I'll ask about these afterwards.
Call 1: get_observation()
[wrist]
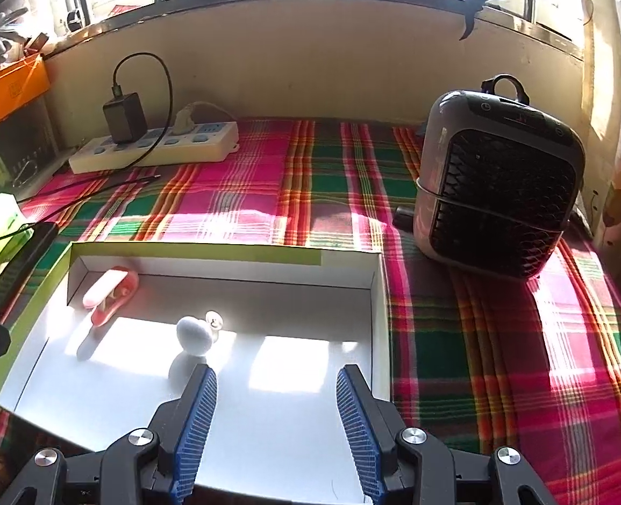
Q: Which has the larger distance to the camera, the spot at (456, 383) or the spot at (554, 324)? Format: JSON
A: {"value": "spot at (554, 324)"}
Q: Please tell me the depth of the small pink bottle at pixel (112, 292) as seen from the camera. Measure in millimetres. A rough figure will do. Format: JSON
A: {"value_mm": 199}
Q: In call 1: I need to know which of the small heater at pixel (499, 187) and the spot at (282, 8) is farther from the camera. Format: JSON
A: {"value": "spot at (282, 8)"}
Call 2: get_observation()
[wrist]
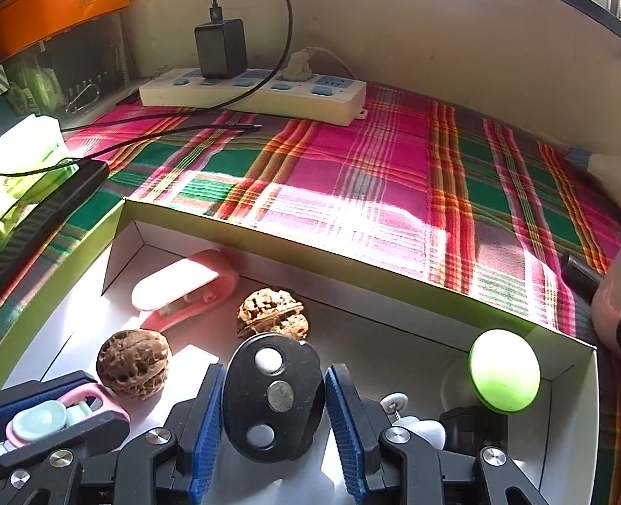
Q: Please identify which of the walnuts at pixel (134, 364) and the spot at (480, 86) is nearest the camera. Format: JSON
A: {"value": "walnuts at pixel (134, 364)"}
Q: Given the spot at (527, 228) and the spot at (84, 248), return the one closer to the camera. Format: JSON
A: {"value": "spot at (84, 248)"}
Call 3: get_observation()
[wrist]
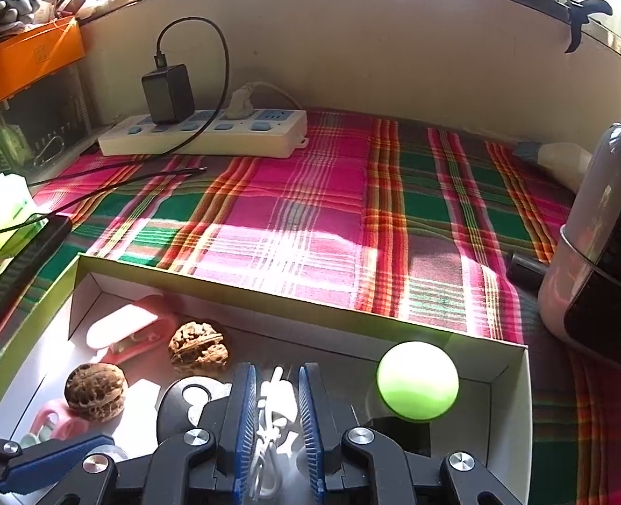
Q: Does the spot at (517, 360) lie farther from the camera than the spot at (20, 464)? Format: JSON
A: {"value": true}
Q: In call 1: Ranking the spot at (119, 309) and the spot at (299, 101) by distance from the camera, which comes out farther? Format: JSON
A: {"value": "spot at (299, 101)"}
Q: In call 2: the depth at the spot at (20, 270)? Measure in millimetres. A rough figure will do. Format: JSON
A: {"value_mm": 162}
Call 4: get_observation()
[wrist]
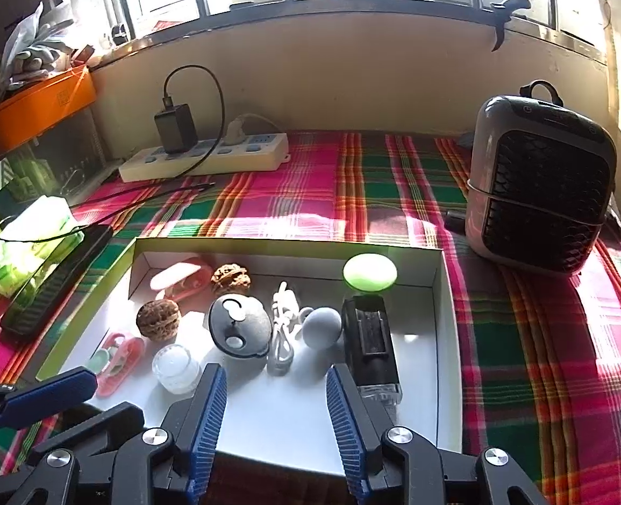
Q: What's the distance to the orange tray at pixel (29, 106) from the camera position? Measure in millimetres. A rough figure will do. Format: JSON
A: {"value_mm": 315}
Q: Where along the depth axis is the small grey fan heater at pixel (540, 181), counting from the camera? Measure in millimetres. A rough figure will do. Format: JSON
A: {"value_mm": 184}
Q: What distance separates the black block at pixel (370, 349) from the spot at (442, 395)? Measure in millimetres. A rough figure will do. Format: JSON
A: {"value_mm": 49}
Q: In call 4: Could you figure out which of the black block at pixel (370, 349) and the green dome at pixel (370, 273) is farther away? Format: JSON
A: {"value": "green dome"}
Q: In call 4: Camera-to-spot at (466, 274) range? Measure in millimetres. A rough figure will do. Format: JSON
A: {"value_mm": 240}
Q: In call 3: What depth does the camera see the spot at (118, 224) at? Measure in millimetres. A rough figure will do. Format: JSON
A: {"value_mm": 240}
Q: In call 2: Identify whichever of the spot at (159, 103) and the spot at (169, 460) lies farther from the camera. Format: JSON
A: {"value": "spot at (159, 103)"}
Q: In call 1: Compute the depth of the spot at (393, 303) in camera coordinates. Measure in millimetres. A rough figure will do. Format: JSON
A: {"value_mm": 222}
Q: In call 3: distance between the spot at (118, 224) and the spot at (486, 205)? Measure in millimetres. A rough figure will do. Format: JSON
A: {"value_mm": 312}
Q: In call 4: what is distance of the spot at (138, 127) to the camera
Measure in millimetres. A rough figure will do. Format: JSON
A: {"value_mm": 525}
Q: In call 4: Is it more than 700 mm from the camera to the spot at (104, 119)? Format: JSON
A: {"value": false}
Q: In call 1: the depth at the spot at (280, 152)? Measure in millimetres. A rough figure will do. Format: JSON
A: {"value_mm": 392}
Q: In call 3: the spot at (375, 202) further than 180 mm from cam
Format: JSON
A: {"value": true}
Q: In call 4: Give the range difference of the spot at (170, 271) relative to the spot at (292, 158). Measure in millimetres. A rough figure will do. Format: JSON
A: {"value_mm": -203}
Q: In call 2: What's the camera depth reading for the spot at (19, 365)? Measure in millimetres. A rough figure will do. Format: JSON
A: {"value_mm": 99}
